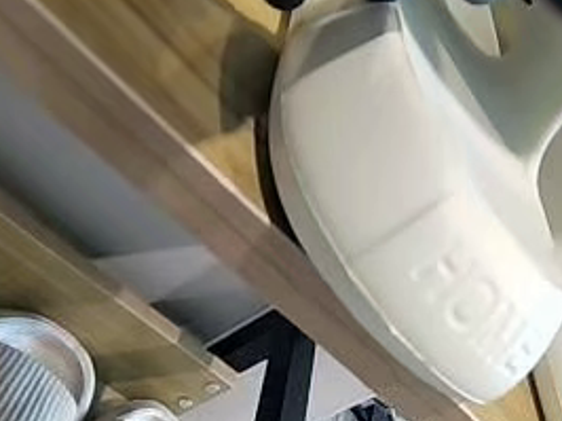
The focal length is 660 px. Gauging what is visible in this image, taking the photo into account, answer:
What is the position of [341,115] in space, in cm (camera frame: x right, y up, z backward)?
(1.3, 2.0, -14.3)

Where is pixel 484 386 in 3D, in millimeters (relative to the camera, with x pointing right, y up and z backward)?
(46, -40, -145)

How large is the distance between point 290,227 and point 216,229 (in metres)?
0.017

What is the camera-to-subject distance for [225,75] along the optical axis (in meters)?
0.160

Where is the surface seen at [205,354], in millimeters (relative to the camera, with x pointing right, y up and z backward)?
(-63, -122, -560)

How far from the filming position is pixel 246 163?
0.151 metres

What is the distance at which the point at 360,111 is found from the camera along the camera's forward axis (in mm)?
143

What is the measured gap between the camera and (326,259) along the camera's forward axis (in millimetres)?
140

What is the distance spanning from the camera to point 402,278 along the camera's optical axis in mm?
138

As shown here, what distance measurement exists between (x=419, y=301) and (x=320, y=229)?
26 mm

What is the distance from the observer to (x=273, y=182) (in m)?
0.153

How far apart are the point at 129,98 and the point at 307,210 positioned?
0.135 feet

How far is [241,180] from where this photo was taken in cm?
14.6

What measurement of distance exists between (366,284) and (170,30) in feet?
0.231

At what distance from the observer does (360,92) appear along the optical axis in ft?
0.472

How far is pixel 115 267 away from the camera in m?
0.531
